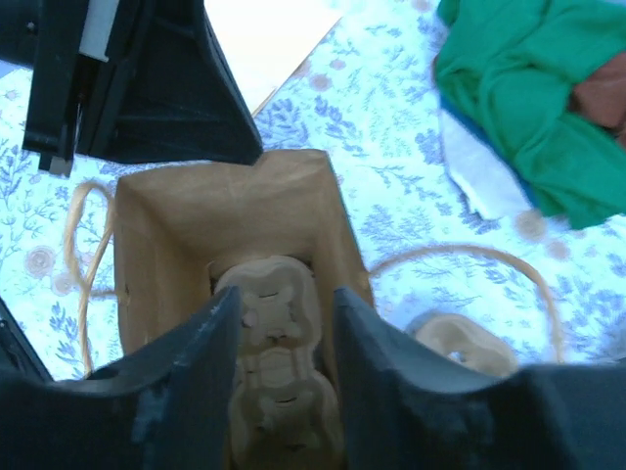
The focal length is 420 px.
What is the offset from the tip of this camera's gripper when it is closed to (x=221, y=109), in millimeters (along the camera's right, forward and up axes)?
(-28, 28, 73)

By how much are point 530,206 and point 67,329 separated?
1.768 ft

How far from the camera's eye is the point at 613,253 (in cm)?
51.6

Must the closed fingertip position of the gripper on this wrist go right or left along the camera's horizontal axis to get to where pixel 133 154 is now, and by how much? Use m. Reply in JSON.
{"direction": "left", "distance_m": 0.065}

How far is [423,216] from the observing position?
0.515 m

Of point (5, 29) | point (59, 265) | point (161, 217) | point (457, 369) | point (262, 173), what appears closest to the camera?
point (457, 369)

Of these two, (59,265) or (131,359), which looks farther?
(59,265)

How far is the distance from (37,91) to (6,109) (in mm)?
527

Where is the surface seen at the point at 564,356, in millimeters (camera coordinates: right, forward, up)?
(272, 472, -132)

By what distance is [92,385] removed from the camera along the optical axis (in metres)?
0.063

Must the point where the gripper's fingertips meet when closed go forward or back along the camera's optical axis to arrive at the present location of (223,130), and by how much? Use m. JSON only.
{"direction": "forward", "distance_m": 0.038}

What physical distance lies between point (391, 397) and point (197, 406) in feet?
0.149

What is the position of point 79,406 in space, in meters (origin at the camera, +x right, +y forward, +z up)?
(-0.025, 0.043, -0.018)

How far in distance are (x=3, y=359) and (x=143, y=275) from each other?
1.048 ft

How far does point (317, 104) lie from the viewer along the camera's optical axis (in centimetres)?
55.6

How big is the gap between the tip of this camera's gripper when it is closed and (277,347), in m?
0.294

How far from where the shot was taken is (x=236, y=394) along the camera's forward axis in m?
0.400

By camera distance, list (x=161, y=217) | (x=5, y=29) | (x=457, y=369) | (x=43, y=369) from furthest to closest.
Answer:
(x=43, y=369) → (x=161, y=217) → (x=5, y=29) → (x=457, y=369)

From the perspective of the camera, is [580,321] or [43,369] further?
[580,321]

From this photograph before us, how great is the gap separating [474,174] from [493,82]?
10.1 cm

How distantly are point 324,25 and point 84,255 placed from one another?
43.9cm

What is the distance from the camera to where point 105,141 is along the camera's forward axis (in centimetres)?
15.6

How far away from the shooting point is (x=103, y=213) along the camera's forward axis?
0.488m

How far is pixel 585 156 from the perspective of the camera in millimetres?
451

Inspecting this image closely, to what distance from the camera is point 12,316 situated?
0.448 m

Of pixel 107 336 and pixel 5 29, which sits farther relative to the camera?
pixel 107 336

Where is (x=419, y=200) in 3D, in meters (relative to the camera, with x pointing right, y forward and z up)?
(0.127, 0.521, 0.042)
